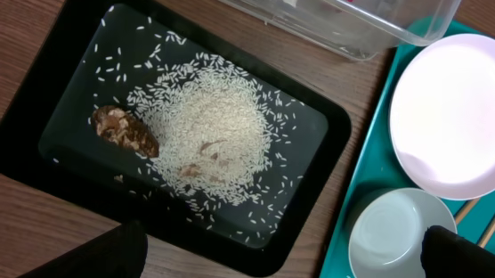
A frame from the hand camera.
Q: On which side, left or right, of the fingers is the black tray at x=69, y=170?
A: left
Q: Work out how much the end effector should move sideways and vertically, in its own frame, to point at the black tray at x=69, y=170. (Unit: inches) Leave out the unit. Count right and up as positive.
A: -8, -3
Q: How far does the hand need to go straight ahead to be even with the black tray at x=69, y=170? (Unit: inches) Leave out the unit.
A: 6
